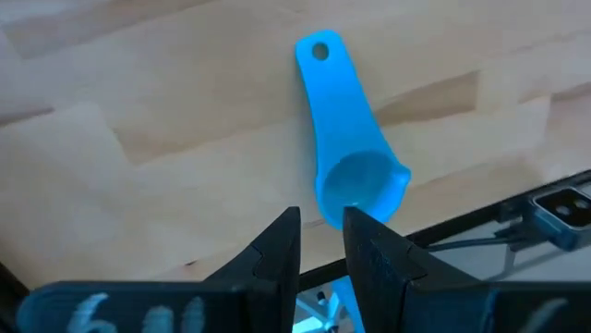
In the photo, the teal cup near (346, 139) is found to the right of the gripper.
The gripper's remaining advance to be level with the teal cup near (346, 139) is 8.3 cm.
